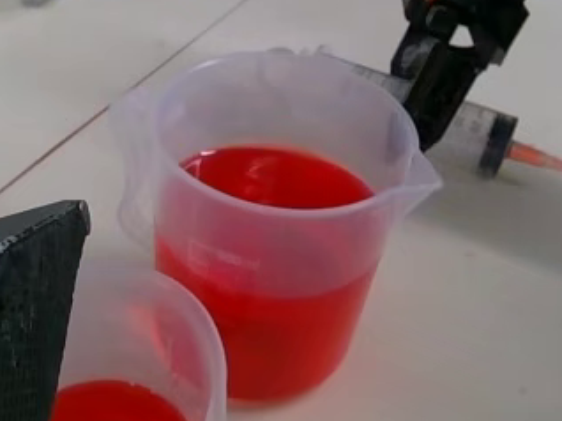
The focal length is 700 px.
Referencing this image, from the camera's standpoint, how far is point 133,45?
44.5 centimetres

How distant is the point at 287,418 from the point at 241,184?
0.298 feet

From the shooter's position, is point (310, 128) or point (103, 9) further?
point (103, 9)

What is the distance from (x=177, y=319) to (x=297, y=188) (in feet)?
0.31

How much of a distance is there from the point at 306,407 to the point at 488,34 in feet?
0.62

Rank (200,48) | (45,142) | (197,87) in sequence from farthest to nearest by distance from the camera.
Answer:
(200,48), (45,142), (197,87)

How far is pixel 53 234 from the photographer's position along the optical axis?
8.6cm

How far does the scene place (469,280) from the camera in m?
0.32

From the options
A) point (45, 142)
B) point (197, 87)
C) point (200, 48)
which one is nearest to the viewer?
point (197, 87)

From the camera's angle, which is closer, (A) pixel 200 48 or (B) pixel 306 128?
(B) pixel 306 128

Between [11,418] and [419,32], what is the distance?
0.978 ft

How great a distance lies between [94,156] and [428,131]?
170 mm

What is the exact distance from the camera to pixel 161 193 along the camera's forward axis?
0.23 meters

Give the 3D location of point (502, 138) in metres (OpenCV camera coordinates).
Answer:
(0.115, -0.038, 0.364)

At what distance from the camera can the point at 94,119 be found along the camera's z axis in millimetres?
383

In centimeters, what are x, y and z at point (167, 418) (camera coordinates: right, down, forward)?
(-3.6, 6.5, 22.1)

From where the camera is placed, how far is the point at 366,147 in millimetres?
265

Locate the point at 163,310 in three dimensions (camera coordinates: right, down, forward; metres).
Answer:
(-0.034, 0.029, 0.203)

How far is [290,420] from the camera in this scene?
0.26m

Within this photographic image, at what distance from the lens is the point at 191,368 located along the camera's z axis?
206 mm

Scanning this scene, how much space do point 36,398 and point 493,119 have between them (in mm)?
325

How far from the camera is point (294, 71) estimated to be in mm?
267

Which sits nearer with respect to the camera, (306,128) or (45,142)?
(306,128)
